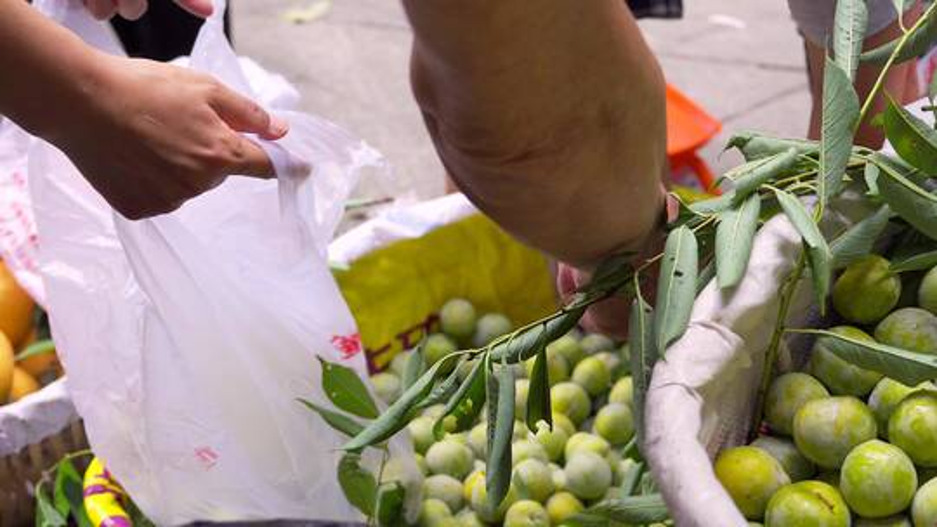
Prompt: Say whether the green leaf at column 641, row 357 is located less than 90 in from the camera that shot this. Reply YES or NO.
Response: YES

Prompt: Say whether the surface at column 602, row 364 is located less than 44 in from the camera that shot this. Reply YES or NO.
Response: NO

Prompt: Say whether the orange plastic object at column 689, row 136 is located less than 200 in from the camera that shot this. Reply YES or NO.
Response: YES

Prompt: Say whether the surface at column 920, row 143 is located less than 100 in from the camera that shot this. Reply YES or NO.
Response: YES

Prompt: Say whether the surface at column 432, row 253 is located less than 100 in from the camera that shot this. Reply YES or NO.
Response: YES

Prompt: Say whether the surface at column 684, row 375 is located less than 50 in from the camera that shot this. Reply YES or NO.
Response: YES

